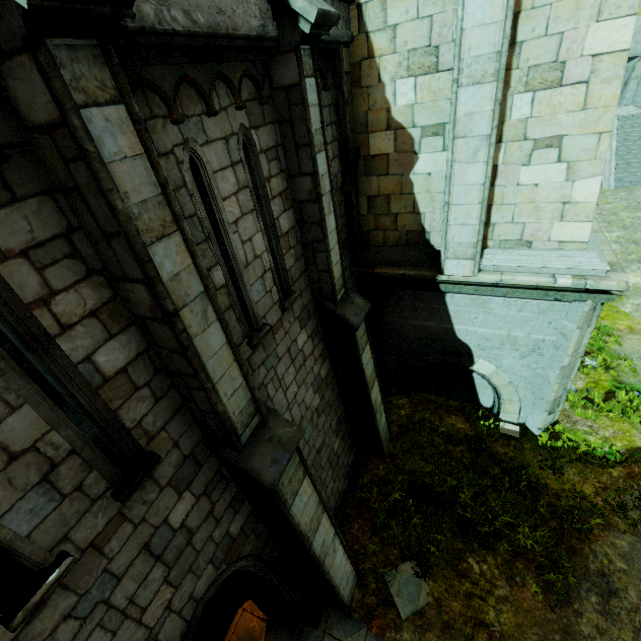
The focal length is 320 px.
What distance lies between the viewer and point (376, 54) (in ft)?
19.9

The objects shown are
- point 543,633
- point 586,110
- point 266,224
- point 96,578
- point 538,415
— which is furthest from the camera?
point 538,415

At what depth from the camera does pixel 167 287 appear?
2.77 metres

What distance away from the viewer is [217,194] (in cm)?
377

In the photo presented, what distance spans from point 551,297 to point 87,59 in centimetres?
785

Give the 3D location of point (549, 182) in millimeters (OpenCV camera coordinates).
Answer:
(4219, -2553, 5998)

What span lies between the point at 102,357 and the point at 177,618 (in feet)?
11.1

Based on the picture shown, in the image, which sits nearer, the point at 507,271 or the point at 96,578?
the point at 96,578

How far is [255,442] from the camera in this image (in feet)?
13.5

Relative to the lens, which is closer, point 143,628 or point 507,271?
point 143,628

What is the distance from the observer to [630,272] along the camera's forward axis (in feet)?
47.9

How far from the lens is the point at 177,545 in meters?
3.77

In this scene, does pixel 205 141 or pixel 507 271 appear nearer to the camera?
pixel 205 141

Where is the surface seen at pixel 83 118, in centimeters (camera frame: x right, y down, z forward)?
(-150, -128, 206)

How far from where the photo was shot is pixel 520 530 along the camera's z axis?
709cm

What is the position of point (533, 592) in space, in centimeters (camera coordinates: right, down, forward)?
(432, 551, 654)

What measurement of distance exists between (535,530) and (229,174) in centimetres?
928

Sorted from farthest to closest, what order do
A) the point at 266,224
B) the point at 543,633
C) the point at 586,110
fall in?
the point at 543,633, the point at 586,110, the point at 266,224

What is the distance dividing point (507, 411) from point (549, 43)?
26.9ft

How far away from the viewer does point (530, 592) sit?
21.5 feet

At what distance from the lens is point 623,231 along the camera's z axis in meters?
17.8

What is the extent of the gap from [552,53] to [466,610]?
10.1 meters

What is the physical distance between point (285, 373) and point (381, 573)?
17.0 ft
